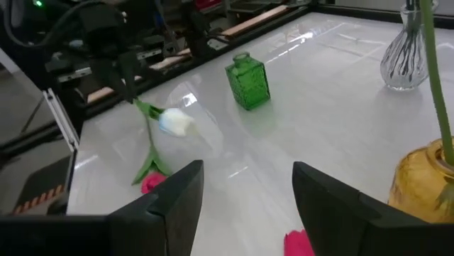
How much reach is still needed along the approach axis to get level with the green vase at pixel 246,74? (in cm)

Around 28.7 centimetres forward.

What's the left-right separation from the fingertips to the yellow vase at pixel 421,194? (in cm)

Just about 12.1 centimetres right.

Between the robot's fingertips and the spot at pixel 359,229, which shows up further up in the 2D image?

In the 2D image, the robot's fingertips appear further up.

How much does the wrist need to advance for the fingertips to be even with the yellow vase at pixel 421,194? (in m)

0.033 metres ahead.

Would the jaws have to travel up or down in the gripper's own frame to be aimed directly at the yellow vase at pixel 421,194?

The gripper should go down.

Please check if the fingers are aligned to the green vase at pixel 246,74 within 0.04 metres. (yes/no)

Yes

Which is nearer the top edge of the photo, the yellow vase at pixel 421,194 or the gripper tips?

The gripper tips are closer to the top edge than the yellow vase at pixel 421,194.

